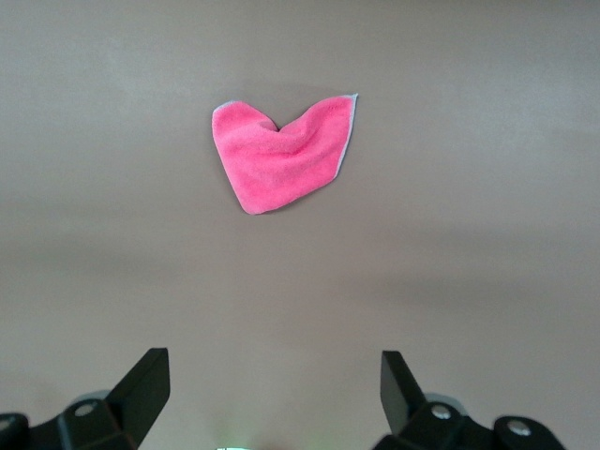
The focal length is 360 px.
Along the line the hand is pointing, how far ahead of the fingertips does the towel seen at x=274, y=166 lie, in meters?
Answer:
About 0.389 m.
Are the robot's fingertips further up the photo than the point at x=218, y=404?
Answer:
Yes.
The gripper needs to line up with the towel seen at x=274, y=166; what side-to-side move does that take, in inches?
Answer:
1.1 in to the left.
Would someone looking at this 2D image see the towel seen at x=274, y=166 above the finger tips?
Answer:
Yes.
